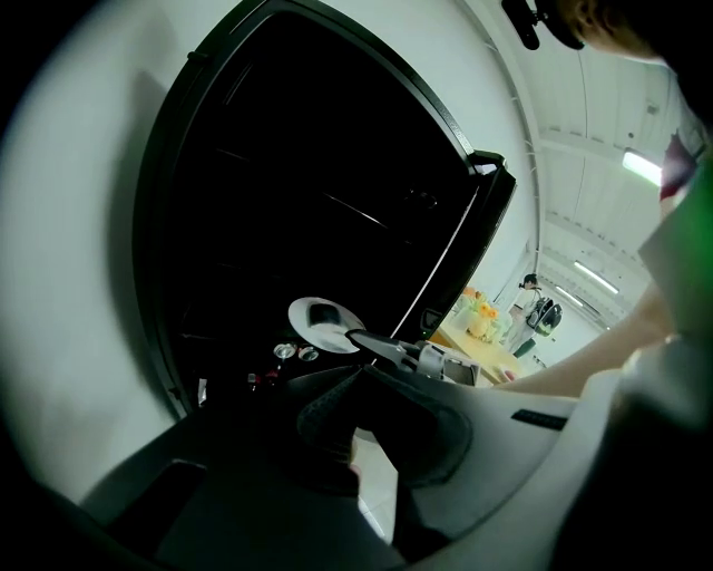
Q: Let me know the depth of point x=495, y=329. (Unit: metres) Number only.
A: 0.528
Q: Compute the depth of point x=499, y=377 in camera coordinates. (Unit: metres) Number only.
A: 0.317
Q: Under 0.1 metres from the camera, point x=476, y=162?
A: No.
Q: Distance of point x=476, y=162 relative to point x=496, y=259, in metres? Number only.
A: 2.385
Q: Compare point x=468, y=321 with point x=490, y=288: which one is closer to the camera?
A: point x=468, y=321
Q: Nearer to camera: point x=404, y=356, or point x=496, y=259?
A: point x=404, y=356
